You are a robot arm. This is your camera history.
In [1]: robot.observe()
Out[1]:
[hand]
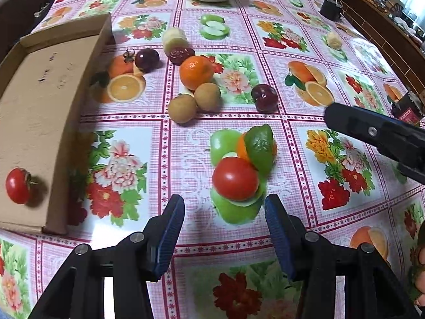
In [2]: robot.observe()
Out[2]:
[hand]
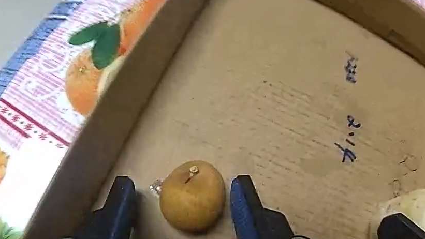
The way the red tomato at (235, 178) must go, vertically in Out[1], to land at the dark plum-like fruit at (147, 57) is up.
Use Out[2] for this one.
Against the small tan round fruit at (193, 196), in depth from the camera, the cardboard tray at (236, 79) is farther.
